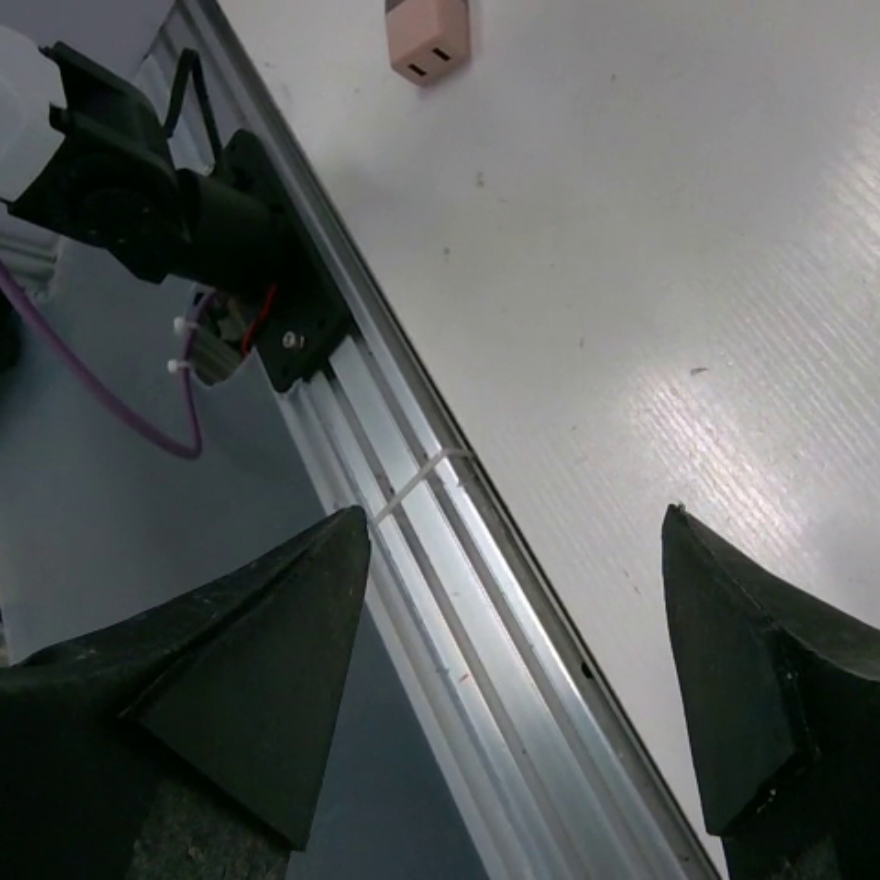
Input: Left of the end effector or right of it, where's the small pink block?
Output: The answer is left.
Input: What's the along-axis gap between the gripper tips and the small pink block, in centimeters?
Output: About 32.2 centimetres along the axis.
